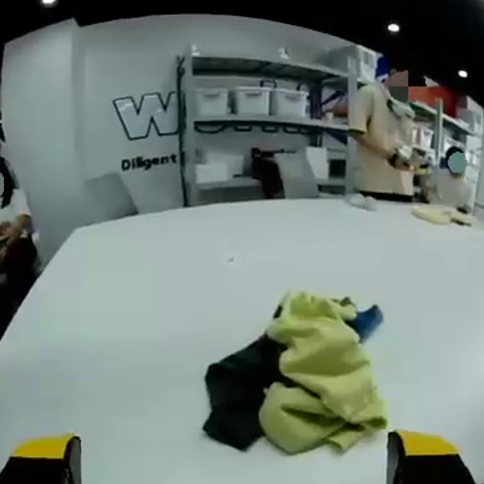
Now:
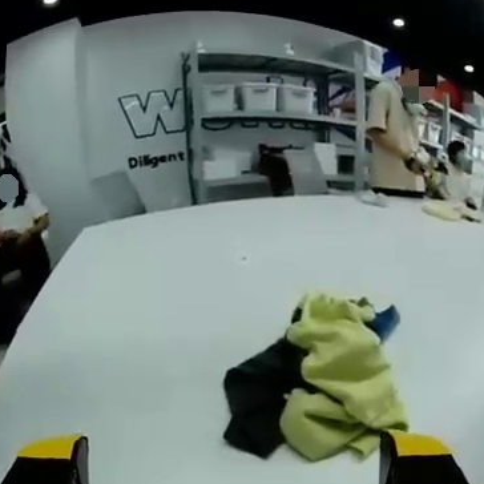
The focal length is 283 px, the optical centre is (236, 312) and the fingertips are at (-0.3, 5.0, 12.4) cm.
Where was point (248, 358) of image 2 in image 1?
[229, 354]
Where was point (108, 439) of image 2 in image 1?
[96, 435]
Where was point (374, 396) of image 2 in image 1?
[351, 391]
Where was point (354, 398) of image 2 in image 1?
[331, 392]
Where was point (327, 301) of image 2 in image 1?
[308, 299]
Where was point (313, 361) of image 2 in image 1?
[290, 355]
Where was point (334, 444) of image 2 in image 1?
[312, 438]
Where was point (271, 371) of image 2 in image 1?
[253, 368]
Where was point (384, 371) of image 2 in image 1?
[363, 367]
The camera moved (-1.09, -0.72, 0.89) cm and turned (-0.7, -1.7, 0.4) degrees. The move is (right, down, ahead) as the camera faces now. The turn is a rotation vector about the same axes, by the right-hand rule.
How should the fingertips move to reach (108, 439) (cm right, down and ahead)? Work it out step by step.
In image 1: (96, 435)
Lens distortion: too large to triangulate
Depth ≈ 25.3 cm
Right of the camera ≈ -13.5 cm
Down from the camera ≈ 13.4 cm
Offset = (right, down, depth) - fingertips = (-13.5, 13.4, 25.3) - (-0.3, 5.0, 12.4) = (-13.2, 8.4, 12.9) cm
Between the fingers? no
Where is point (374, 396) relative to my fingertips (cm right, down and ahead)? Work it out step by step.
In image 1: (351, 391)
Lens distortion: too large to triangulate
Depth ≈ 23.2 cm
Right of the camera ≈ 12.7 cm
Down from the camera ≈ 7.9 cm
Offset = (right, down, depth) - fingertips = (12.7, 7.9, 23.2) - (-0.3, 5.0, 12.4) = (13.0, 2.9, 10.8) cm
Between the fingers? no
